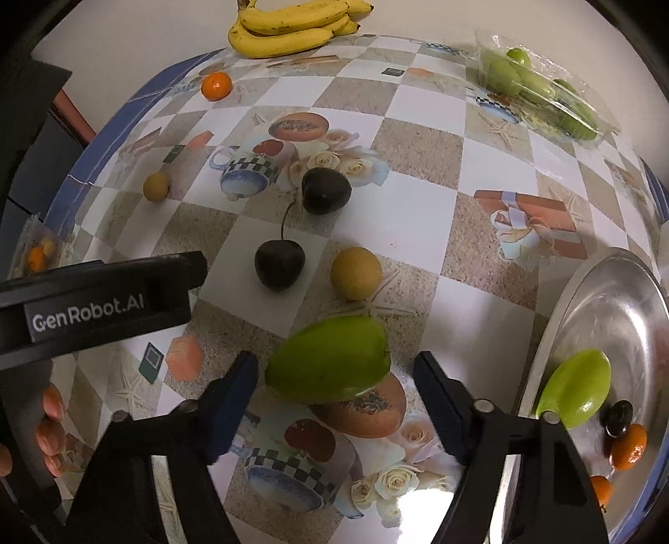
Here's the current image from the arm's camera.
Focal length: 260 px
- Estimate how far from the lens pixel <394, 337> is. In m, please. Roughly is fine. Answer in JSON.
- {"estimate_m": 0.13}
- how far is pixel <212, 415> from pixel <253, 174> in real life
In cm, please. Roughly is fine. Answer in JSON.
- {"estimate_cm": 16}
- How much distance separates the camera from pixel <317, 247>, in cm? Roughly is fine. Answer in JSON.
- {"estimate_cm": 15}
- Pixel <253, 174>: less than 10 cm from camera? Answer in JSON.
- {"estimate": false}
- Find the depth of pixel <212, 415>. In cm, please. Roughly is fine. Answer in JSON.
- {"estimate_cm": 7}
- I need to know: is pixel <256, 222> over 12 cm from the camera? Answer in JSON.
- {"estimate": true}
